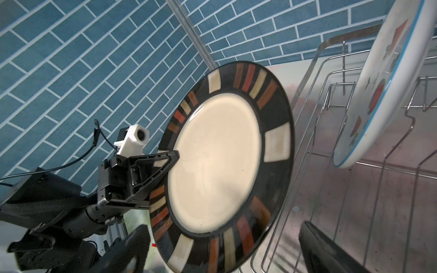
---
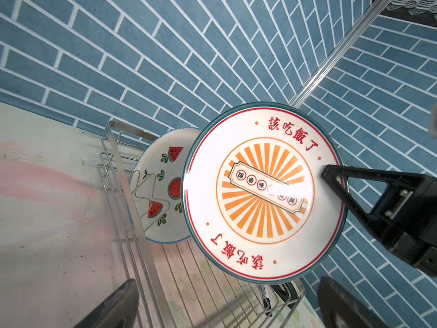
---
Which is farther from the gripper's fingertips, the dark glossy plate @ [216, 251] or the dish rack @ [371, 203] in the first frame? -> dish rack
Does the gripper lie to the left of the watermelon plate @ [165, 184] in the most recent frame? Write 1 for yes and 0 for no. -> 0
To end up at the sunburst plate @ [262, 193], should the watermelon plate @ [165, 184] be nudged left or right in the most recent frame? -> right
